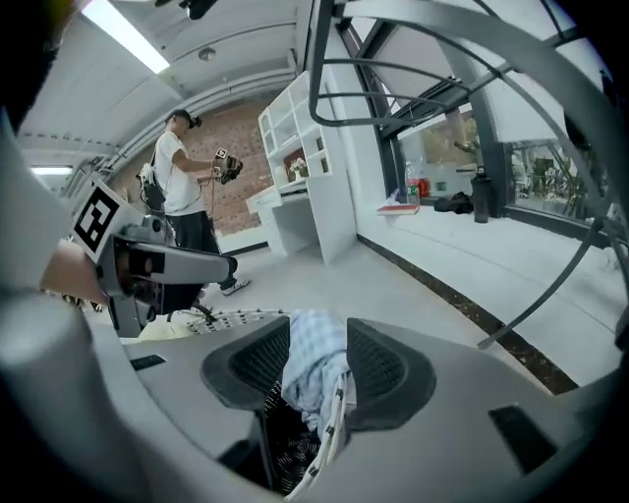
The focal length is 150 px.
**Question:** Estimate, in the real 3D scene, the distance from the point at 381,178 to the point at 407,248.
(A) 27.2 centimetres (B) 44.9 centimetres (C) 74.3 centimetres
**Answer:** (C)

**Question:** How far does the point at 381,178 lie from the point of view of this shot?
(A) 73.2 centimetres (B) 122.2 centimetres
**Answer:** (B)

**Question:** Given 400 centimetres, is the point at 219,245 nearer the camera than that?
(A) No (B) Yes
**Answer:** (B)

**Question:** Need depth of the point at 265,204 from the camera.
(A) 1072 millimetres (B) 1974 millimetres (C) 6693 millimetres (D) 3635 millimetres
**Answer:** (A)

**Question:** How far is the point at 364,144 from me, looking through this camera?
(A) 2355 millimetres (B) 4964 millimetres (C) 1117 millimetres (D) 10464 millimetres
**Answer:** (C)

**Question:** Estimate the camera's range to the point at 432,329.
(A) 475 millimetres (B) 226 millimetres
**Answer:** (A)

